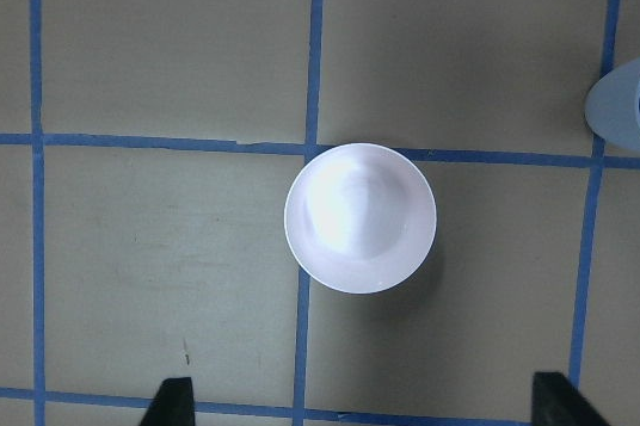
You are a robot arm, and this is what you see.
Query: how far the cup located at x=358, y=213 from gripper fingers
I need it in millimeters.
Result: 313 mm
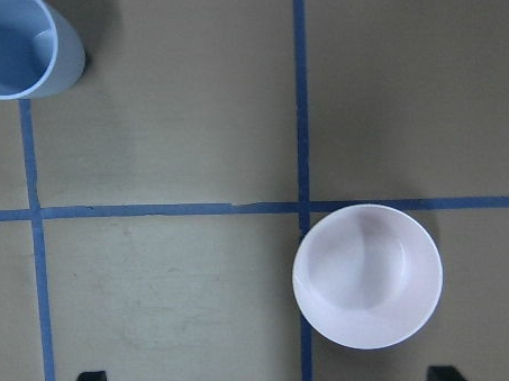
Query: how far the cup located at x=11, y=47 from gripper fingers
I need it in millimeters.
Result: 329 mm
